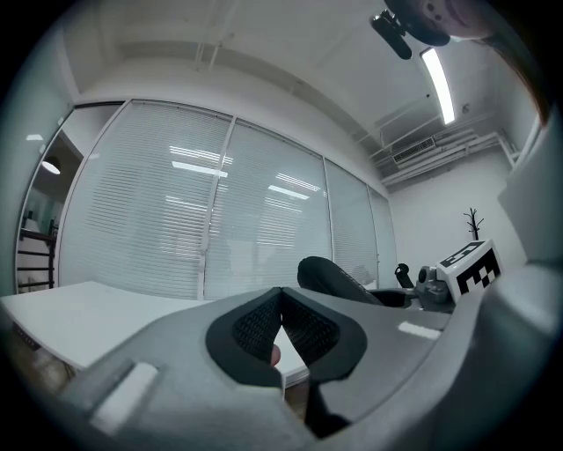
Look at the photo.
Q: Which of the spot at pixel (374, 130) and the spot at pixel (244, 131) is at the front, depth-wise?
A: the spot at pixel (244, 131)
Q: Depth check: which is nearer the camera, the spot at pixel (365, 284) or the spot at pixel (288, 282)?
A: the spot at pixel (288, 282)
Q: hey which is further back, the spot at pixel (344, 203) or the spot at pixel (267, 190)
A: the spot at pixel (344, 203)
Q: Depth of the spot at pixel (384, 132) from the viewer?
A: about 2.01 m
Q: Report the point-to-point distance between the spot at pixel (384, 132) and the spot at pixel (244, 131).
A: about 2.84 m
